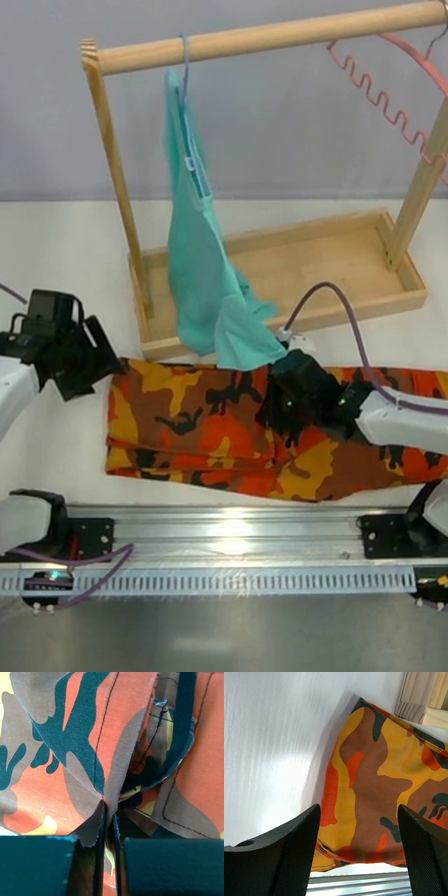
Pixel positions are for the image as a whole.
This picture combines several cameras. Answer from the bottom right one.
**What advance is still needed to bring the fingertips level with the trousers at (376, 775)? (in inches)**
The trousers at (376, 775): 2.8 inches.

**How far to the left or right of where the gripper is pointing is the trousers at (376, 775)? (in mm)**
21 millimeters to the right.

